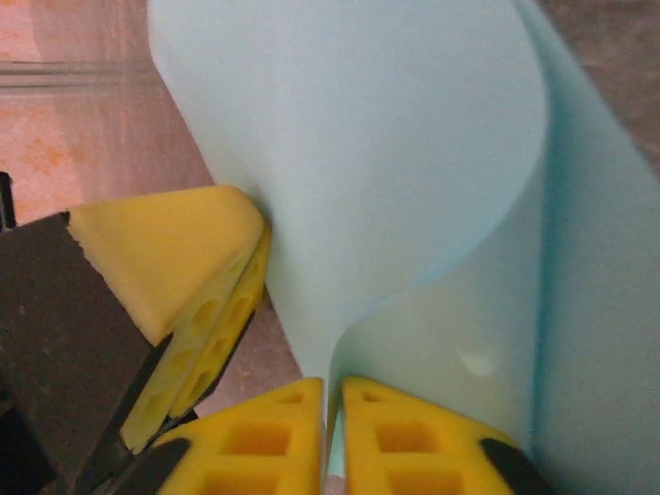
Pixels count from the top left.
### Which of the two, the spot at pixel (164, 402) or the spot at pixel (590, 203), is further from the camera?
That would be the spot at pixel (164, 402).

### Judging from the image, how far is the spot at pixel (334, 329) from the spot at pixel (636, 433)? Give it in inches.
The distance is about 2.4 inches.

### Is the spot at pixel (334, 329) or the spot at pixel (636, 433) the nearer one?
The spot at pixel (636, 433), I think.

### If I'm looking through this camera, how far away is the spot at pixel (59, 436)? Give it in inches.
Maybe 3.0 inches.

### camera to the spot at pixel (393, 333) distance pls
Give it in inches.
3.1 inches from the camera.

